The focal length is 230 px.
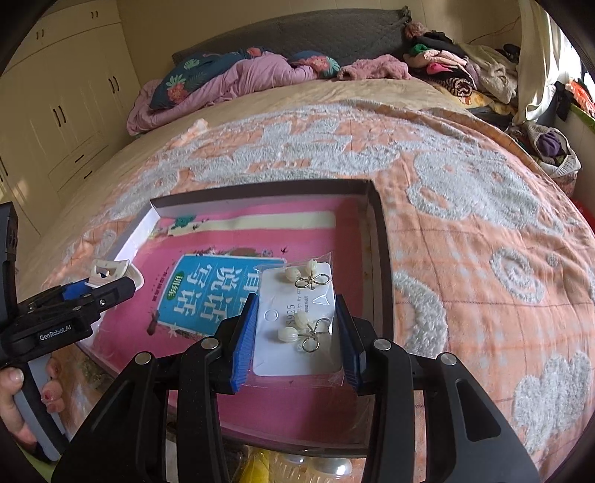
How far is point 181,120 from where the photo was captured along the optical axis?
1.091 meters

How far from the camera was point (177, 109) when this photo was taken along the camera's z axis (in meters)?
1.137

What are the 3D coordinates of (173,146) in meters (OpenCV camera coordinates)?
(-0.369, -0.296, 0.577)

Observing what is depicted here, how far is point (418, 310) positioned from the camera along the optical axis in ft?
0.488

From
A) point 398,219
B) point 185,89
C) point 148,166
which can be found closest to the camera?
point 398,219

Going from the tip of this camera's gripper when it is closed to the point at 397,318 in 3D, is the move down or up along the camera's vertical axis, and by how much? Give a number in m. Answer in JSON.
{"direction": "down", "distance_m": 0.019}

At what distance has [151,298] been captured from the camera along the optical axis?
202 millimetres

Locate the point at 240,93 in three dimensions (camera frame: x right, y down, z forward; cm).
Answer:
(-33.5, -91.6, 114.0)

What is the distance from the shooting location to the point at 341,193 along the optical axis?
0.754ft

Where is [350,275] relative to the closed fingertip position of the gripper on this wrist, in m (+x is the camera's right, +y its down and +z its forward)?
(0.045, -0.010, 0.057)

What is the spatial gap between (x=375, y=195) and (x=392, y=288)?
10.0 cm

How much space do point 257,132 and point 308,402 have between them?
0.534 meters

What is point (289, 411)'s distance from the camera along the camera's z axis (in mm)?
117

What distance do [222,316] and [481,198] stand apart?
0.329 metres

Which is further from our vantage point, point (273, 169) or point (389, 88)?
point (389, 88)

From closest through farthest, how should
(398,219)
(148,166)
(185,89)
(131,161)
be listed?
(398,219) → (148,166) → (131,161) → (185,89)

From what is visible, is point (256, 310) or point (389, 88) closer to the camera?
point (256, 310)

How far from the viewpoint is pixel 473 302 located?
13.6 centimetres

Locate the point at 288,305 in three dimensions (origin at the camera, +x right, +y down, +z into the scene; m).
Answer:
(-0.003, 0.031, 0.113)

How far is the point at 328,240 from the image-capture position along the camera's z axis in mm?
218

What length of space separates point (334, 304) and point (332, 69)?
1439 mm

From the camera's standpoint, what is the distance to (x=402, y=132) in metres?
0.389

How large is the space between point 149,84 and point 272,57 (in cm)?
95.3

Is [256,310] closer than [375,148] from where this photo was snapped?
Yes

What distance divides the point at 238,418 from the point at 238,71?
1527mm

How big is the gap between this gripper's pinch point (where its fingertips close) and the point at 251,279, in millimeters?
78

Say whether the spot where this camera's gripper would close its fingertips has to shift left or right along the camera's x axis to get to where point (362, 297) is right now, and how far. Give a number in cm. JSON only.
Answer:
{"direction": "right", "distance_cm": 5.1}
